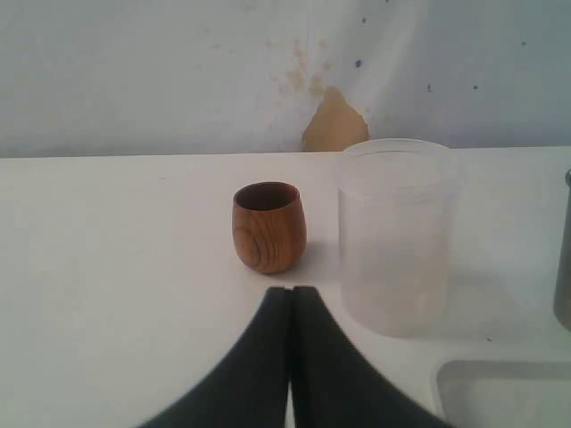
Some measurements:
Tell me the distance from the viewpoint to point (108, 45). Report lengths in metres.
0.723 metres
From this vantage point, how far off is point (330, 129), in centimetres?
78.3 centimetres
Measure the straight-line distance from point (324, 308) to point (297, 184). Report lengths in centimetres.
54.6 centimetres
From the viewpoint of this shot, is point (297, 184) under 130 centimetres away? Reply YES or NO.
YES
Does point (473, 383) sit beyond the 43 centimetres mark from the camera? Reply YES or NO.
NO
